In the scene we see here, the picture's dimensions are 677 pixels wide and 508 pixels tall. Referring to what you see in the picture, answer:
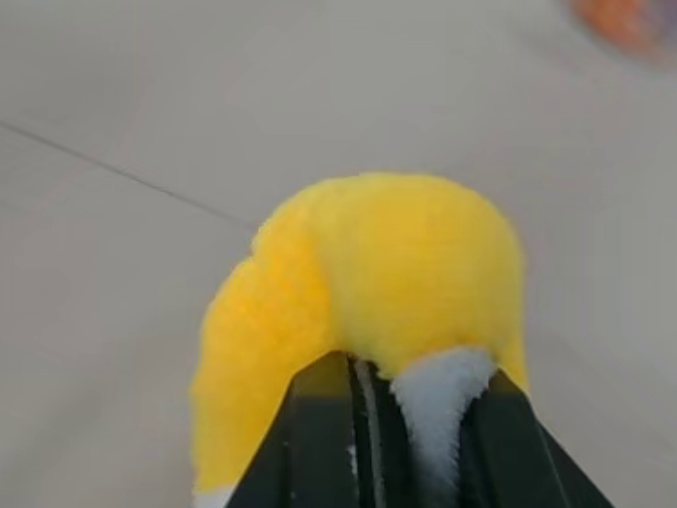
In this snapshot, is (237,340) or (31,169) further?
(31,169)

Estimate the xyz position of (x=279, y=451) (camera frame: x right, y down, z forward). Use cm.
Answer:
(-0.6, 2.0, 7.0)

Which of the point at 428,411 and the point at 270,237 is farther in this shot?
the point at 270,237

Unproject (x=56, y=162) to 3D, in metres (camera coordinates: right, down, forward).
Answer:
(-0.088, -0.028, 0.221)

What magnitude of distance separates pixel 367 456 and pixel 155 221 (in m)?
0.157

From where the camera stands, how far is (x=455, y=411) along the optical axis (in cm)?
7.0

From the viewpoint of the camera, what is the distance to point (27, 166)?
21.8 cm

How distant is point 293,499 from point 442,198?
4.6 cm

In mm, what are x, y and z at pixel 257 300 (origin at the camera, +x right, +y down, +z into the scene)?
(-11, 7, 100)

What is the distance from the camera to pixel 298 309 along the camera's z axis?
94 mm

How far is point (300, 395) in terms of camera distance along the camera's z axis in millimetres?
75

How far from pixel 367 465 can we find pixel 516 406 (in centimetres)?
1.8

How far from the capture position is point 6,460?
14.8 cm

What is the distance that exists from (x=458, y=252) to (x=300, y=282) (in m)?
0.021

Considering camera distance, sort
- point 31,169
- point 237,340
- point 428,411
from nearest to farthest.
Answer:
point 428,411, point 237,340, point 31,169

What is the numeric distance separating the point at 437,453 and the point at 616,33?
11.62 inches

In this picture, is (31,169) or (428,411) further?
(31,169)

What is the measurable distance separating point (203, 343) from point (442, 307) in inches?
1.65

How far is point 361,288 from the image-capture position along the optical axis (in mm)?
90

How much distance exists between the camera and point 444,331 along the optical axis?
8.3 centimetres

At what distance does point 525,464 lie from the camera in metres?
0.066

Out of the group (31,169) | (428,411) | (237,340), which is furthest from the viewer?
(31,169)

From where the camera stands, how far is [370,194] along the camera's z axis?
0.095 metres
